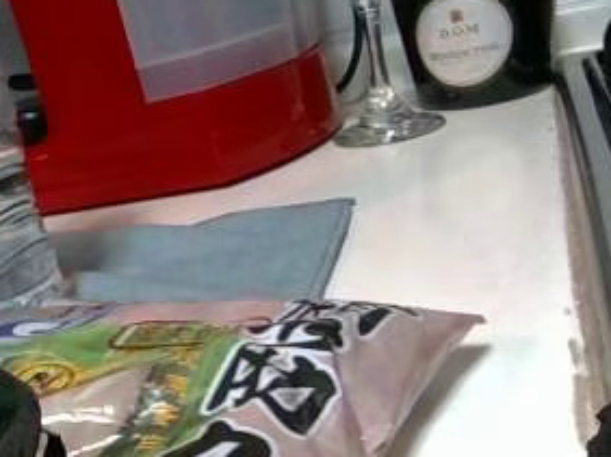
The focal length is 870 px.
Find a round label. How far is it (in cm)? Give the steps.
Location: (464, 31)
Endpoints: (417, 40), (512, 40)
Apparent span = 512 - 417 = 95 px
Actual span ≈ 5.3 cm
Depth = focal length * actual span / apparent span = 870 * 5.3 / 95 = 48.5 cm
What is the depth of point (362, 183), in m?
0.409
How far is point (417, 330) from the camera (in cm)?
19.0
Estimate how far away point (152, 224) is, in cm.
40.2
